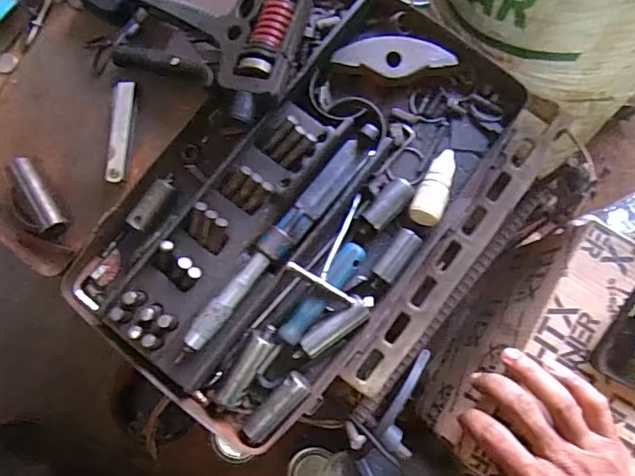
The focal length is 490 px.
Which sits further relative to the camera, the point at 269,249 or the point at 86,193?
the point at 86,193

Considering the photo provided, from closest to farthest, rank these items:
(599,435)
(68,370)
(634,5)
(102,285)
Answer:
(599,435)
(102,285)
(634,5)
(68,370)

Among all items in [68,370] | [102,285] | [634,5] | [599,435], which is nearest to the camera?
[599,435]

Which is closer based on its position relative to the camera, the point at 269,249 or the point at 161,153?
the point at 269,249

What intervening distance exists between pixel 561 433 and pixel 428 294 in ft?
0.441

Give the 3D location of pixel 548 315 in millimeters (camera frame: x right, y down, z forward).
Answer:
(180, 61, 386)

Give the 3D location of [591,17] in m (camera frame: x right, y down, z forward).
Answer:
(0.290, -0.233, 0.518)

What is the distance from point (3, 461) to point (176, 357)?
50.7cm

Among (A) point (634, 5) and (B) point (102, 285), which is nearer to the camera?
(B) point (102, 285)

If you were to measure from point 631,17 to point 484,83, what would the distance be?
0.235 m

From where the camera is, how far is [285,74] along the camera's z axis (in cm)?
37.2

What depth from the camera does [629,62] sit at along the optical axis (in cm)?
58.4

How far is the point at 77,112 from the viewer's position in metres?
0.426

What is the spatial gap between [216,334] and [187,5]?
0.901 feet

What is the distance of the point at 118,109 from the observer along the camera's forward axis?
0.414 meters

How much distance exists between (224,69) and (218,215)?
0.113 m

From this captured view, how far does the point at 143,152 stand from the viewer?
40.7 centimetres

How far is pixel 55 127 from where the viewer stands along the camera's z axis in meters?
0.426

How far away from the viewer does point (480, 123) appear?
409 mm

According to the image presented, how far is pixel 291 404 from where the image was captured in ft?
1.198

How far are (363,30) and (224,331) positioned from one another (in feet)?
0.914

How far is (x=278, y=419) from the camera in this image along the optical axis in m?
0.366

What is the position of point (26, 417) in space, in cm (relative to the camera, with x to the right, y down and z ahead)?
(-42.0, 25.9, 71.5)
